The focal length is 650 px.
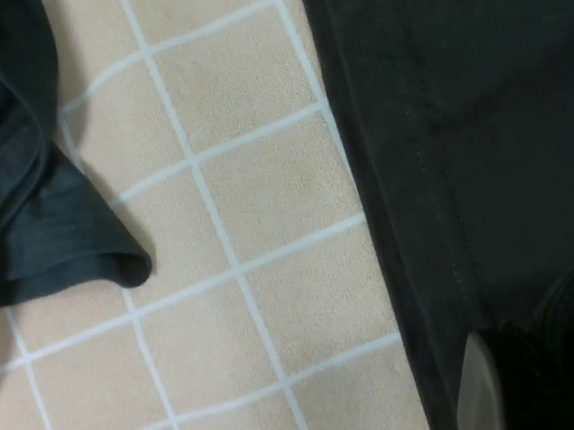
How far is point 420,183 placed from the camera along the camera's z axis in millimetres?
198

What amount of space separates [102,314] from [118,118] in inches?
2.71

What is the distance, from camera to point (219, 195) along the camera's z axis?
214 millimetres

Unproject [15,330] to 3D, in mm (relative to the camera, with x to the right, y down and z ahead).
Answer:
(-99, 42, 236)

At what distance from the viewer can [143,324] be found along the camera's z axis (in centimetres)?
22.3

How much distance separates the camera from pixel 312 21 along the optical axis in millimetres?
207

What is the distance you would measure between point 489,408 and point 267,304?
115mm

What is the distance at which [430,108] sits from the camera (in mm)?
195

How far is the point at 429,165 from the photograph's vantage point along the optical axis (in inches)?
7.74

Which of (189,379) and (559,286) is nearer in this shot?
(559,286)

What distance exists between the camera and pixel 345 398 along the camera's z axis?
20.6 centimetres

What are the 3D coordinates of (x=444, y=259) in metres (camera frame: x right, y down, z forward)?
(0.048, 0.014, 0.197)

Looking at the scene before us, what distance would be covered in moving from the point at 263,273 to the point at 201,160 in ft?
0.141

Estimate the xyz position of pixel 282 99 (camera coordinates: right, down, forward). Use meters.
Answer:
(-0.002, -0.038, 0.211)

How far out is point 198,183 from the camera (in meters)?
0.216

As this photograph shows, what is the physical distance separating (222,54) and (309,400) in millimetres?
117

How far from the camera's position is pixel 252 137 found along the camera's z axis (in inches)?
8.37

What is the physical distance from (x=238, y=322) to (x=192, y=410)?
0.035 meters

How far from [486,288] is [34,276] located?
0.491 feet

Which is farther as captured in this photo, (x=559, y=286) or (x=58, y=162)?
(x=58, y=162)

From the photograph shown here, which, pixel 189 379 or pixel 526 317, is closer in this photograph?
pixel 526 317
